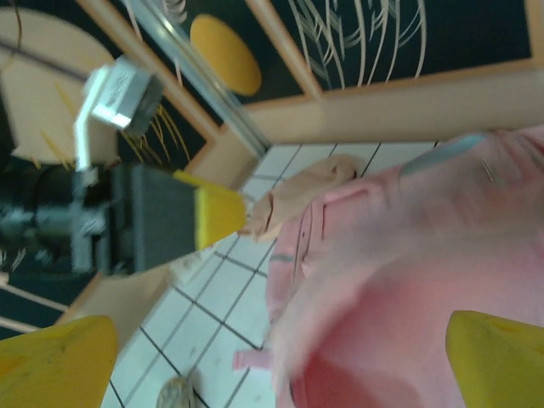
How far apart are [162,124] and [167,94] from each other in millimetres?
64

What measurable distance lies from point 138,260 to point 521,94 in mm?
457

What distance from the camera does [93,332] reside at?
84mm

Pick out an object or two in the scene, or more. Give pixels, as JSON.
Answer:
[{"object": "pink fabric", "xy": [425, 280]}]

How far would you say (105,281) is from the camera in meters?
0.688

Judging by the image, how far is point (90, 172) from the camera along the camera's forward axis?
192mm

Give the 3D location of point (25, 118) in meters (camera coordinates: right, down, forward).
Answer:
(-0.431, -0.155, 0.580)

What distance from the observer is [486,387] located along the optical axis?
0.252 feet

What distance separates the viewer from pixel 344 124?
62.6cm

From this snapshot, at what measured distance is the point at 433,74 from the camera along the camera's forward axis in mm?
441

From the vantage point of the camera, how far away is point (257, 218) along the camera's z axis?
2.043 feet

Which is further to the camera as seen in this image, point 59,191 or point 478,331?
point 59,191

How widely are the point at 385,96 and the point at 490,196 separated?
23.7cm

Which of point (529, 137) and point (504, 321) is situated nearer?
point (504, 321)

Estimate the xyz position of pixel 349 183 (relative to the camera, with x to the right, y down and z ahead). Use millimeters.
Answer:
(114, -36, 492)

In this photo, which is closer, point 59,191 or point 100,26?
point 59,191

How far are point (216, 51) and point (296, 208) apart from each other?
1.213ft

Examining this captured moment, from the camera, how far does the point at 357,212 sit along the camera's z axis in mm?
455
